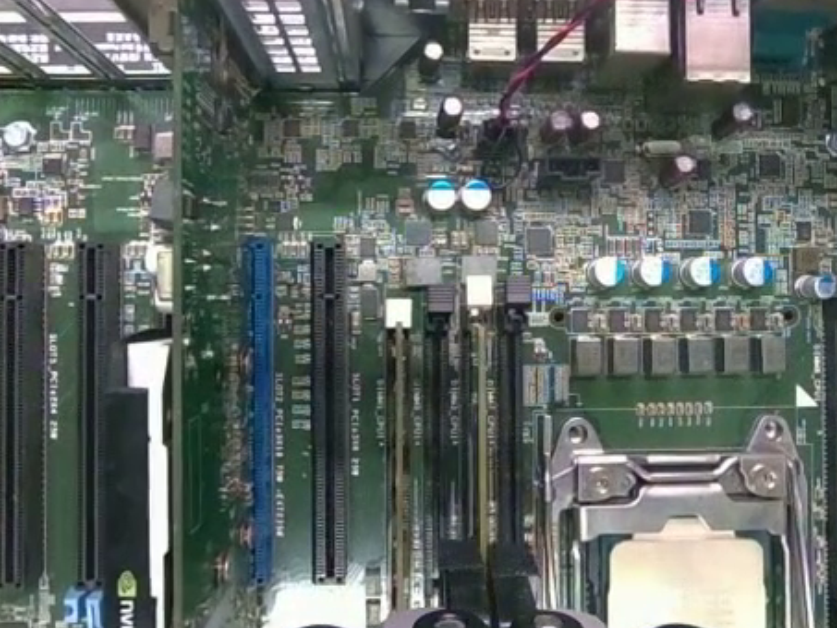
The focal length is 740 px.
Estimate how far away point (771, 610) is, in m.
0.202
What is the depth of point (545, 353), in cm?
20.3
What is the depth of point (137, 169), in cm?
19.9
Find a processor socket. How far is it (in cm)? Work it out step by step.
Location: (690, 549)
Edge pixels: (540, 546), (810, 543)
Size in the image = √((810 − 540)² + (546 − 543)²) = 270 px
True size ≈ 7.5 cm
Distance from the camera = focal length × true size / size in the image = 740 × 7.5 / 270 = 20.6 cm
